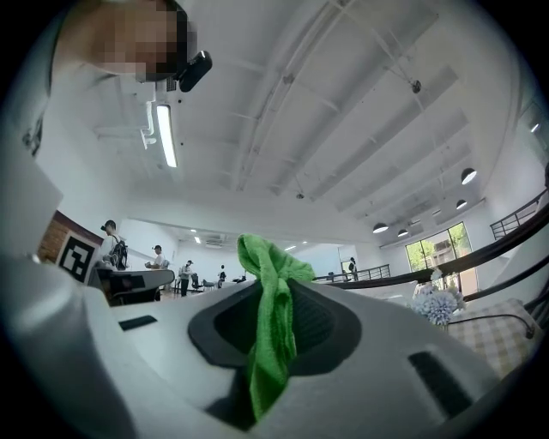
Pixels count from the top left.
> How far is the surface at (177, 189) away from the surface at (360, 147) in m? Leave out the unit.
4.92
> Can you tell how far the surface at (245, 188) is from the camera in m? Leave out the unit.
3.71
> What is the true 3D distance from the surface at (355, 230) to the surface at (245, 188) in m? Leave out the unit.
4.65
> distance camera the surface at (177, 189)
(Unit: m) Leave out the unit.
3.06
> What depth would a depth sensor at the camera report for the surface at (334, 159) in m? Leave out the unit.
3.03
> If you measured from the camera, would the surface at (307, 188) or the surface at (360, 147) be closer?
surface at (360, 147)
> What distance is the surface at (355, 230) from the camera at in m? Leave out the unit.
4.92
